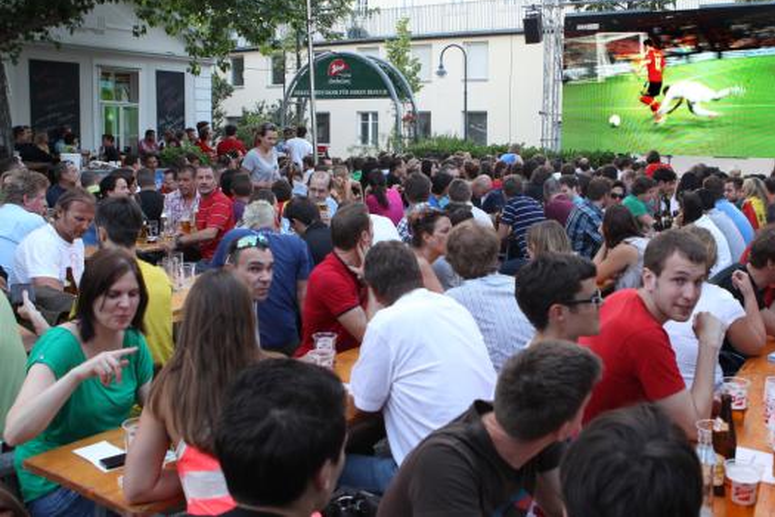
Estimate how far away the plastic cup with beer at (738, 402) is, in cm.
374.8
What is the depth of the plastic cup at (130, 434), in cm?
309.6
